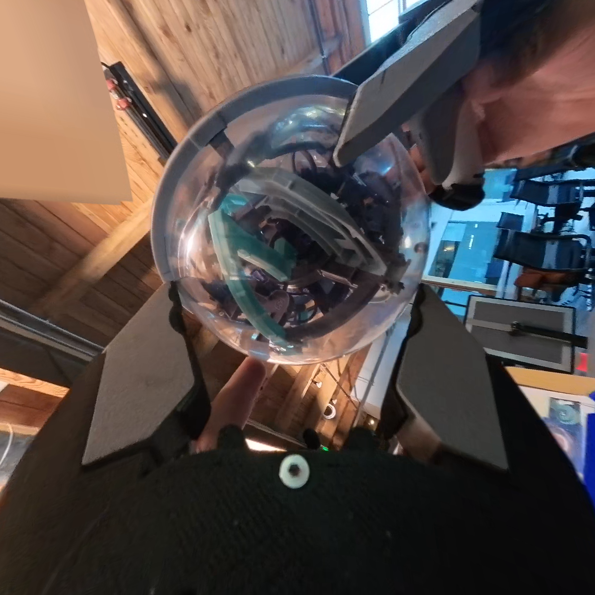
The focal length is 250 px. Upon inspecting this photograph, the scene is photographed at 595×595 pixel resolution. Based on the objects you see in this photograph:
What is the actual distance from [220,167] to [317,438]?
565.6 cm

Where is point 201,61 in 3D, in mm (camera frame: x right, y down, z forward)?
(-869, -2128, 2254)

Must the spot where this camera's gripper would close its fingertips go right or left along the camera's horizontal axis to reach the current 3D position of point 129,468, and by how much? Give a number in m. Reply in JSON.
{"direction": "left", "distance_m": 0.036}

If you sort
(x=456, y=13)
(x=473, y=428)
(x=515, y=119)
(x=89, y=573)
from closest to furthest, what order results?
(x=89, y=573) < (x=473, y=428) < (x=456, y=13) < (x=515, y=119)

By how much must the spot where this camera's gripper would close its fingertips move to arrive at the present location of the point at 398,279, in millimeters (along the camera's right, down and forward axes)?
(49, 6, -31)

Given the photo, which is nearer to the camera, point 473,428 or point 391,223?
point 473,428

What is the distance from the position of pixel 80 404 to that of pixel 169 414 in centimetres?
2.5

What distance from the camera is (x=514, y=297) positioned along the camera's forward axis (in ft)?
10.007

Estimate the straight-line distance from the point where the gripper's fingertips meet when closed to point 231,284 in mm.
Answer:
48

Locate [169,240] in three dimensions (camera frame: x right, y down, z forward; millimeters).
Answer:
(-62, -28, 120)

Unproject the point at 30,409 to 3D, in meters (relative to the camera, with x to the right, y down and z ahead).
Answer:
(-1.953, 0.820, 1.826)

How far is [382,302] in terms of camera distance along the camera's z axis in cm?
12.4

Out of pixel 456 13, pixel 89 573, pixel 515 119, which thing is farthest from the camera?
pixel 515 119

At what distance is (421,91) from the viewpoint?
0.087 meters

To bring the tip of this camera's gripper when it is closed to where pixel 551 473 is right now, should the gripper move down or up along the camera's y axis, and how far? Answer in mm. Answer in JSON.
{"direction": "down", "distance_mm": 53}

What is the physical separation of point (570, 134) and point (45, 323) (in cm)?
225.8

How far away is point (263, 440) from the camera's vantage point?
2.938 m

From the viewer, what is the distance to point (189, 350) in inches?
3.36

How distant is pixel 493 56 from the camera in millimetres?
109

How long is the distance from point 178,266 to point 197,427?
7.9cm

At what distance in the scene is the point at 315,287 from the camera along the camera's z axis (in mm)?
119

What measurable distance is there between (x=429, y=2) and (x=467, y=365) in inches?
7.11

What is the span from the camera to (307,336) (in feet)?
0.404

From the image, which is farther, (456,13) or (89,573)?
(456,13)

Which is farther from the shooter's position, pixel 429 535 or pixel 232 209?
pixel 232 209

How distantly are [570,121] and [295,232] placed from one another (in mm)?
171

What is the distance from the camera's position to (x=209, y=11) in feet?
7.290
